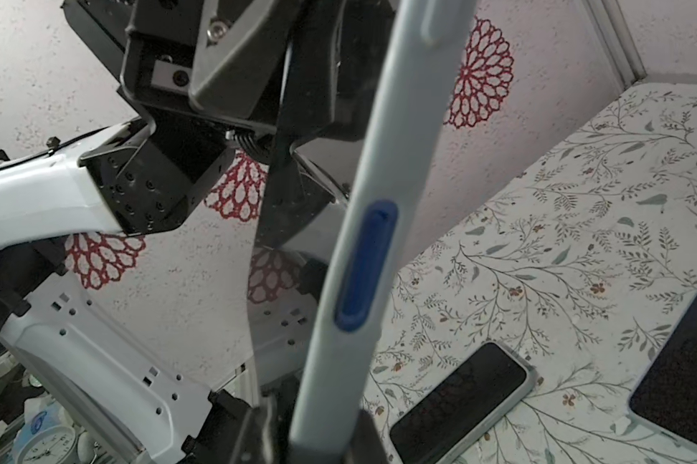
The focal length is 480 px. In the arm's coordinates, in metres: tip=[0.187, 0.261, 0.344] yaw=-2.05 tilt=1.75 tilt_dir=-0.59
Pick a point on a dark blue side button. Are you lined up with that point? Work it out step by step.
Dark blue side button: pixel (362, 266)
Spot straight below the gripper: below the image
Gap right in the image ≈ 0.029 m
Gap up in the image ≈ -0.014 m, ignoring height (the point only appears above the landing spot because of the viewpoint)
Image right, in the arm's axes = (cos(yaw), sin(yaw)) = (cos(-2.05), sin(-2.05)) = (-0.461, -0.887)
Image up, in the arm's axes = (-sin(yaw), cos(yaw)) = (0.887, -0.461)
Move = gap right · image right + gap up · image up = 0.029 · (-0.461, -0.887) + (-0.014) · (0.887, -0.461) = (-0.026, -0.019) m
New position = tip + move = (0.187, 0.261) + (-0.026, -0.019) = (0.161, 0.242) m
Distance to move = √((-0.026)² + (-0.019)²) = 0.032 m
Lined up (within 0.02 m)? 0.032 ≥ 0.02, so no
